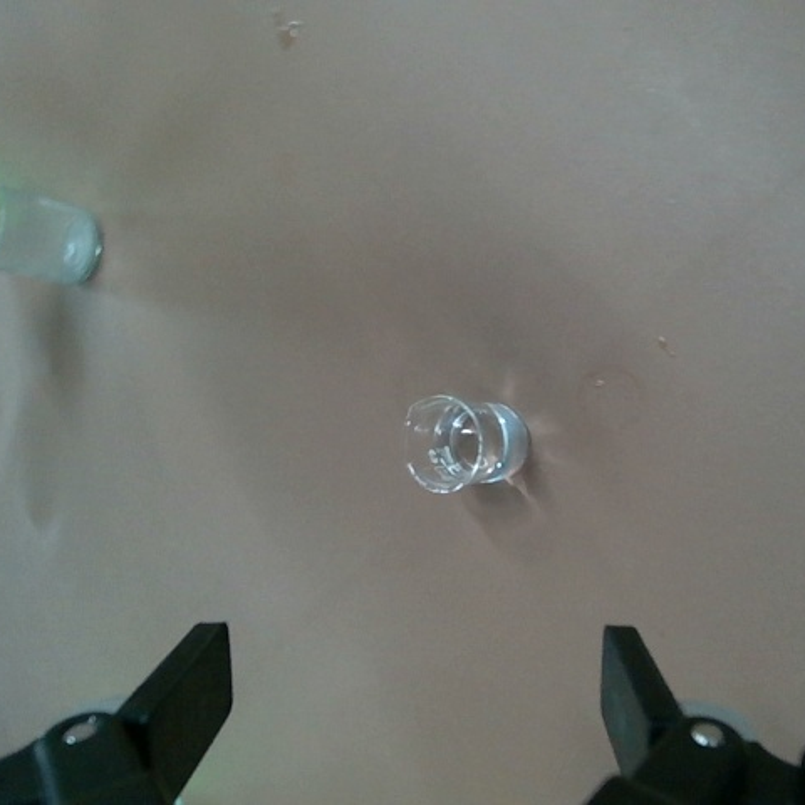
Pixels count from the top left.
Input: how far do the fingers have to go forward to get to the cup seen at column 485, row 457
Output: The fingertips would draw even with the cup seen at column 485, row 457 after a forward move of 0.195 m.
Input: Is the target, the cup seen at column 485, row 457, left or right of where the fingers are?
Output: Measured against the claw, the cup seen at column 485, row 457 lies right.
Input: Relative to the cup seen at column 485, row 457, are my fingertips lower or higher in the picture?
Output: In the picture, the fingertips appear lower than the cup seen at column 485, row 457.
